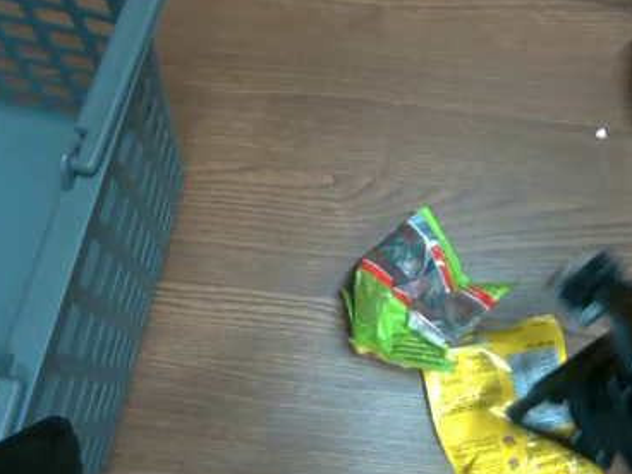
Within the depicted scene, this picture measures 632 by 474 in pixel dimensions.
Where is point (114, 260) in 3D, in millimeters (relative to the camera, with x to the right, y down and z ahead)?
(-121, 14, 348)

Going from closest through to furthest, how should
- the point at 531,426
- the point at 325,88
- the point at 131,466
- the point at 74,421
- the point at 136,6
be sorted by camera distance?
1. the point at 136,6
2. the point at 74,421
3. the point at 531,426
4. the point at 131,466
5. the point at 325,88

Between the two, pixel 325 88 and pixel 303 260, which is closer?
pixel 303 260

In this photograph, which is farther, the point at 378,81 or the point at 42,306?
the point at 378,81

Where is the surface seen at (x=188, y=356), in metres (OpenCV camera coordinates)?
(-0.112, 0.106, 0.501)

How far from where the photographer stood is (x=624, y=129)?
22.55 inches

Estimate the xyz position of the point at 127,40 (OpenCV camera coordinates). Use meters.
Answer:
(-0.088, -0.093, 0.273)

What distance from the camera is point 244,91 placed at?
58.3 centimetres

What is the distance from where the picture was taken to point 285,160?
56.0cm

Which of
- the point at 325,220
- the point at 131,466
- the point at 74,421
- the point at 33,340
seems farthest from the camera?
the point at 325,220

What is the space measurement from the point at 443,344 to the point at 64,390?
28.5 centimetres

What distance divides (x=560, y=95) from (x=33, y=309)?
546mm

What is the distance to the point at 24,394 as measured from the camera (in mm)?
226

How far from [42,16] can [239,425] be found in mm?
354

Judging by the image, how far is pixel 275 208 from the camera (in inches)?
21.41

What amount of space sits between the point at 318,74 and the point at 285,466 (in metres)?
0.38

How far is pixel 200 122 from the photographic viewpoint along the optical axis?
0.57 m

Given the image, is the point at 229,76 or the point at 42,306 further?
the point at 229,76

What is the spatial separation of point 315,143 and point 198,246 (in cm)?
15.3

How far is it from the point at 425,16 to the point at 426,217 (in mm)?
239

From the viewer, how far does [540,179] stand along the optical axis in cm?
55.5

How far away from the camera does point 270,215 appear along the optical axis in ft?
1.78

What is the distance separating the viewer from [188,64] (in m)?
0.59
